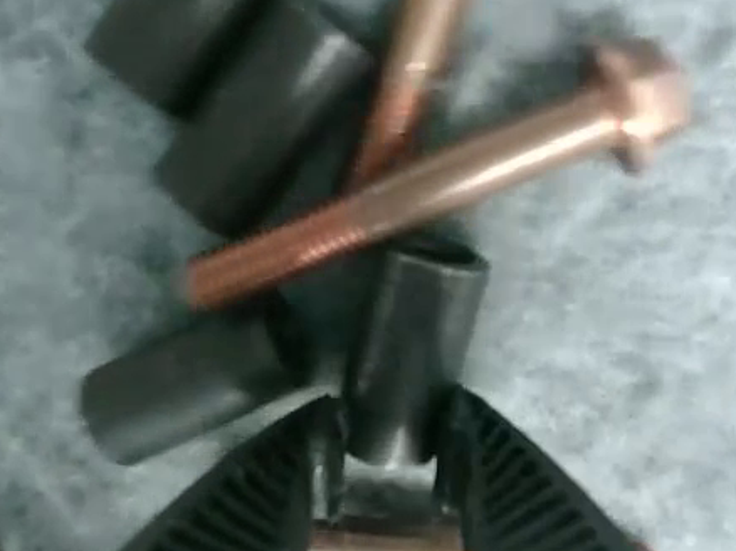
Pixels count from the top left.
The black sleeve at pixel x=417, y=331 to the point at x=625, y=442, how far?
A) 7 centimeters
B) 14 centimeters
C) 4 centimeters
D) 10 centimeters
C) 4 centimeters
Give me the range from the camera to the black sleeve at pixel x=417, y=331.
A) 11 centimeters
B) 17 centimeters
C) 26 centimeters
A) 11 centimeters
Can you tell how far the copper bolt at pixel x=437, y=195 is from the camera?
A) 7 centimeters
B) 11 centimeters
B) 11 centimeters
